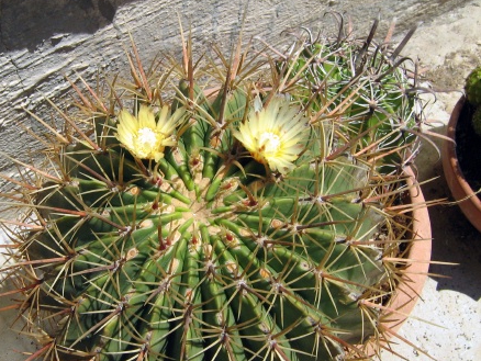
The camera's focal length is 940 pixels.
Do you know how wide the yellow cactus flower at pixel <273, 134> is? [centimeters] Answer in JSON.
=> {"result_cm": 5.6}
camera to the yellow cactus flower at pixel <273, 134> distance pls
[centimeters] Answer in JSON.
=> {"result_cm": 71.7}
